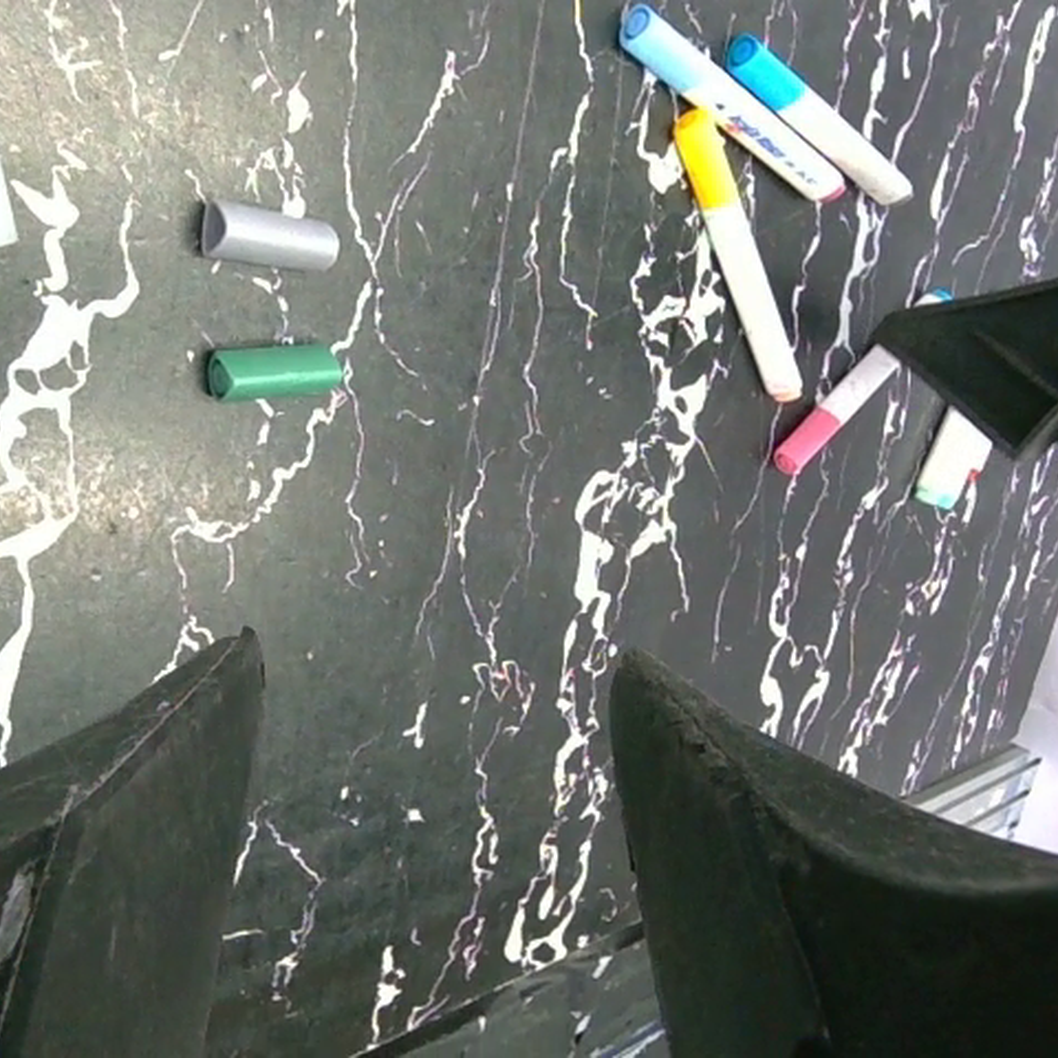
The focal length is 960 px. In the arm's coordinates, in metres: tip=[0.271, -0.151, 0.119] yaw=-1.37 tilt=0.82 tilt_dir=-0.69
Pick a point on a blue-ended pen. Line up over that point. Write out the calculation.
Blue-ended pen: at (768, 78)
Going straight down, the gripper lands at: (149, 484)
Gap right in the image ≈ 0.214 m
Gap up in the image ≈ 0.093 m
Image right, in the arm's axes = (cos(yaw), sin(yaw)) = (cos(-1.37), sin(-1.37)) = (0.199, -0.980)
Image up, in the arm's axes = (-sin(yaw), cos(yaw)) = (0.980, 0.199)
Move = gap right × image right + gap up × image up = 0.214 × (0.199, -0.980) + 0.093 × (0.980, 0.199) = (0.134, -0.191) m
New position = tip + move = (0.271, -0.151) + (0.134, -0.191) = (0.405, -0.342) m
Length of the move = √(0.134² + (-0.191)²) = 0.233 m
Already lined up (within 0.02 m)? 0.233 ≥ 0.02, so no
